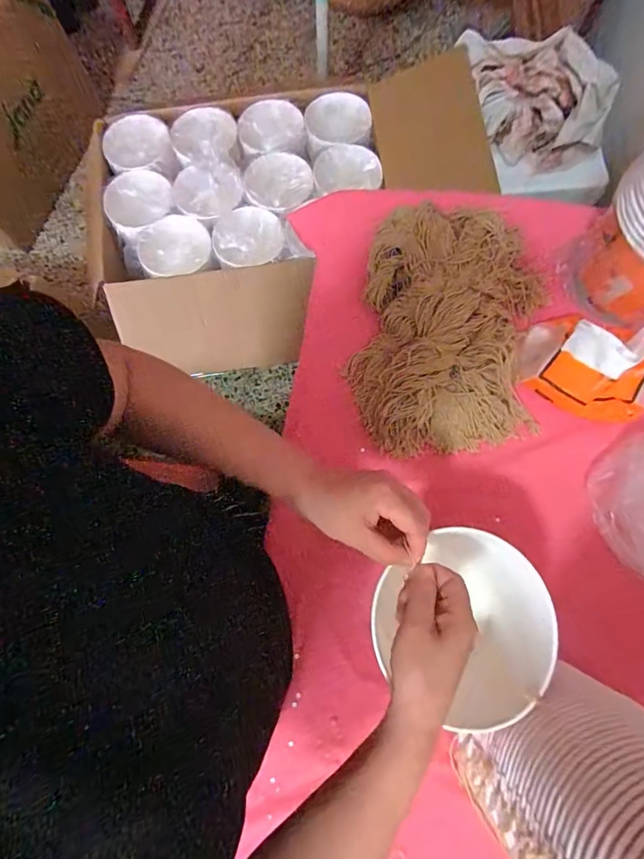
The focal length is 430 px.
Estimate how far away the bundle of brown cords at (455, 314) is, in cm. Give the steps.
Endpoints: (436, 205), (436, 453)
Physical span ≈ 31.6 cm
Apparent span = 453 − 205 = 248 px
Depth = focal length × physical span / apparent span = 430 × 31.6 / 248 = 54.8 cm
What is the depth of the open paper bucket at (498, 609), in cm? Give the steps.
Endpoints: (464, 527), (464, 734)
Physical span ≈ 21.4 cm
Apparent span = 734 − 527 = 207 px
Depth = focal length × physical span / apparent span = 430 × 21.4 / 207 = 44.5 cm
